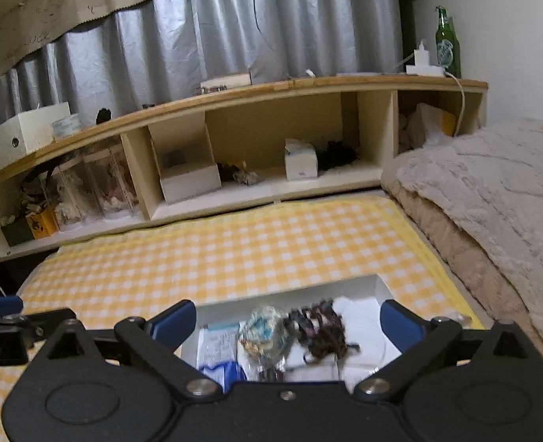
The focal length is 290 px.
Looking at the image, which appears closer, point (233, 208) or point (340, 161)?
point (233, 208)

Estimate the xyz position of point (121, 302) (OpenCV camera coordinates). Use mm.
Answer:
(-312, 164, 535)

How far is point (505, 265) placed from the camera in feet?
1.16

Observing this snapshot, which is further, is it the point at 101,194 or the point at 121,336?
the point at 101,194

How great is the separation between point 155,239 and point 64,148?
0.36 m

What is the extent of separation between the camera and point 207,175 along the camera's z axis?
83.4 cm

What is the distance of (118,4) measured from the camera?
2.281 feet

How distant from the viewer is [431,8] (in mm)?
769

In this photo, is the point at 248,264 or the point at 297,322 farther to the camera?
the point at 248,264

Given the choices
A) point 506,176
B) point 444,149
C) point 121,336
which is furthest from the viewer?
point 444,149

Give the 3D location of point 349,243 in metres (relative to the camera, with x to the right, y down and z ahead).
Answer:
(0.163, 0.047, 0.600)

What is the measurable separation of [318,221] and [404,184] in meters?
0.22

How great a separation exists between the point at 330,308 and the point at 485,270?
0.28 m

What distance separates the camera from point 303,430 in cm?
4.3

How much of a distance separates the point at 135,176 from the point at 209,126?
0.995ft

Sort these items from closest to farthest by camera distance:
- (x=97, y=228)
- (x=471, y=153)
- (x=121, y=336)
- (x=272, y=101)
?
1. (x=121, y=336)
2. (x=471, y=153)
3. (x=97, y=228)
4. (x=272, y=101)

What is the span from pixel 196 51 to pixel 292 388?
103.2cm

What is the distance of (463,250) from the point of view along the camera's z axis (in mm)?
452

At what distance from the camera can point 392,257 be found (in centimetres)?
54.4

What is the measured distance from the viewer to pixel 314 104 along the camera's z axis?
90.7 centimetres

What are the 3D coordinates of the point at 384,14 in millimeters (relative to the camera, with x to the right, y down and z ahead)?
(392, -756, 815)

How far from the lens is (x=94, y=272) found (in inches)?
24.43

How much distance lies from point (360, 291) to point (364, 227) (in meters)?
0.21
